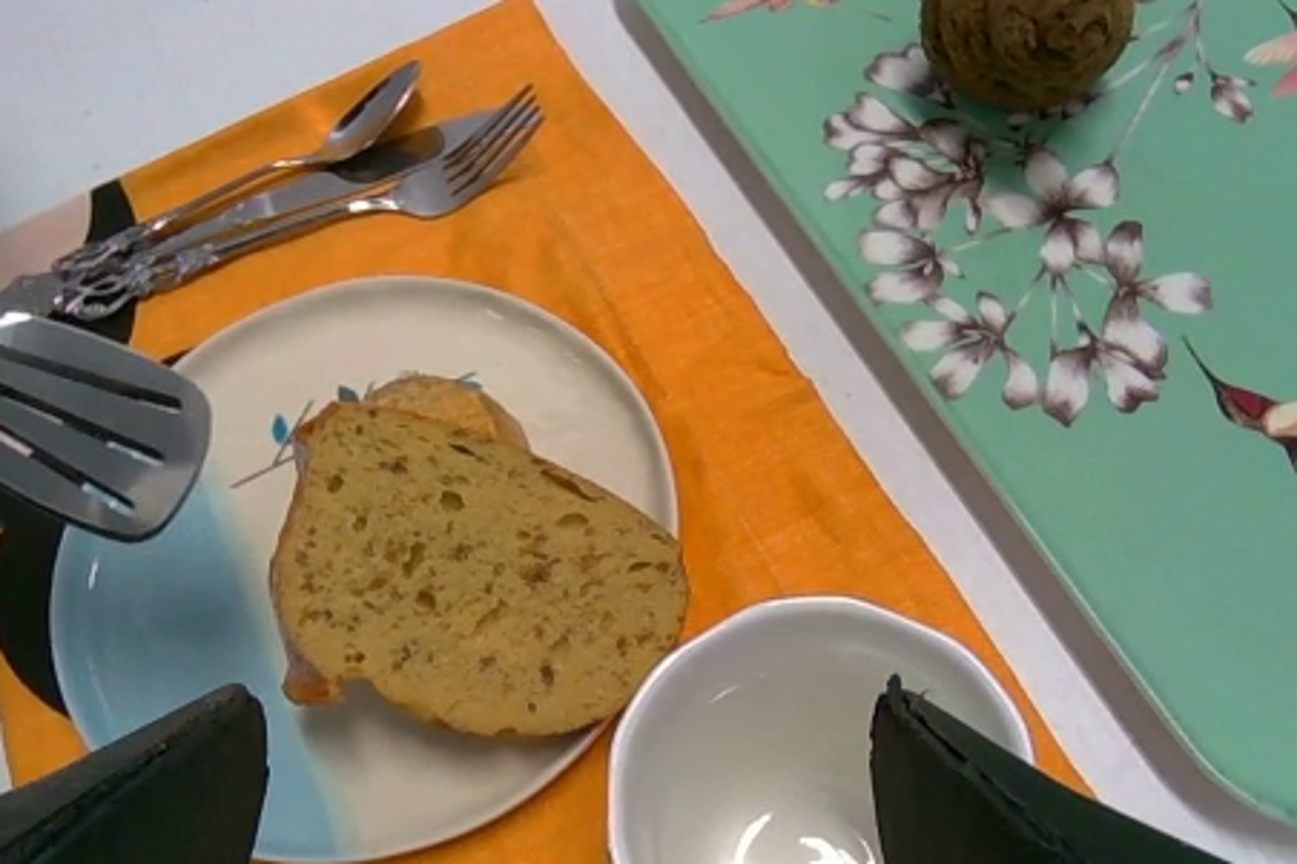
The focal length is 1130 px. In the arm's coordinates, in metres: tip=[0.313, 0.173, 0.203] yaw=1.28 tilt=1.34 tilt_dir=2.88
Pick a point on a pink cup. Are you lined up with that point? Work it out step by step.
Pink cup: at (744, 848)
Where the gripper would land if it went straight down: (624, 850)
Error right in the picture ≈ 0.023 m
Error up in the picture ≈ 0.023 m
Picture right, in the arm's axes = (cos(yaw), sin(yaw)) = (cos(1.28), sin(1.28)) = (0.287, 0.958)
Picture up, in the arm's axes = (-sin(yaw), cos(yaw)) = (-0.958, 0.287)
Move = error right × picture right + error up × picture up = 0.023 × (0.287, 0.958) + 0.023 × (-0.958, 0.287) = (-0.015, 0.029) m
New position = tip + move = (0.313, 0.173) + (-0.015, 0.029) = (0.298, 0.202) m
Distance to move = √((-0.015)² + 0.029²) = 0.033 m
Lined up (within 0.02 m)? 0.033 ≥ 0.02, so no
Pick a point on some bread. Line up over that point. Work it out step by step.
Bread: at (457, 572)
Where the gripper would land if it went straight down: (624, 850)
Error right in the picture ≈ -0.052 m
Error up in the picture ≈ 0.089 m
Picture right, in the arm's axes = (cos(yaw), sin(yaw)) = (cos(1.28), sin(1.28)) = (0.287, 0.958)
Picture up, in the arm's axes = (-sin(yaw), cos(yaw)) = (-0.958, 0.287)
Move = error right × picture right + error up × picture up = -0.052 × (0.287, 0.958) + 0.089 × (-0.958, 0.287) = (-0.100, -0.024) m
New position = tip + move = (0.313, 0.173) + (-0.100, -0.024) = (0.213, 0.149) m
Distance to move = √((-0.100)² + (-0.024)²) = 0.103 m
Lined up before the move (within 0.02 m)? 0.103 ≥ 0.02, so no
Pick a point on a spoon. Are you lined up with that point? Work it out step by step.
Spoon: at (374, 113)
Where the gripper would land if it went straight down: (624, 850)
Error right in the picture ≈ -0.109 m
Error up in the picture ≈ 0.312 m
Picture right, in the arm's axes = (cos(yaw), sin(yaw)) = (cos(1.28), sin(1.28)) = (0.287, 0.958)
Picture up, in the arm's axes = (-sin(yaw), cos(yaw)) = (-0.958, 0.287)
Move = error right × picture right + error up × picture up = -0.109 × (0.287, 0.958) + 0.312 × (-0.958, 0.287) = (-0.330, -0.015) m
New position = tip + move = (0.313, 0.173) + (-0.330, -0.015) = (-0.017, 0.158) m
Distance to move = √((-0.330)² + (-0.015)²) = 0.330 m
Lined up (within 0.02 m)? 0.330 ≥ 0.02, so no
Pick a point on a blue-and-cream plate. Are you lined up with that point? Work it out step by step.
Blue-and-cream plate: at (164, 618)
Where the gripper would land if it went straight down: (624, 850)
Error right in the picture ≈ -0.163 m
Error up in the picture ≈ 0.102 m
Picture right, in the arm's axes = (cos(yaw), sin(yaw)) = (cos(1.28), sin(1.28)) = (0.287, 0.958)
Picture up, in the arm's axes = (-sin(yaw), cos(yaw)) = (-0.958, 0.287)
Move = error right × picture right + error up × picture up = -0.163 × (0.287, 0.958) + 0.102 × (-0.958, 0.287) = (-0.144, -0.127) m
New position = tip + move = (0.313, 0.173) + (-0.144, -0.127) = (0.169, 0.046) m
Distance to move = √((-0.144)² + (-0.127)²) = 0.192 m
Lined up (within 0.02 m)? 0.192 ≥ 0.02, so no
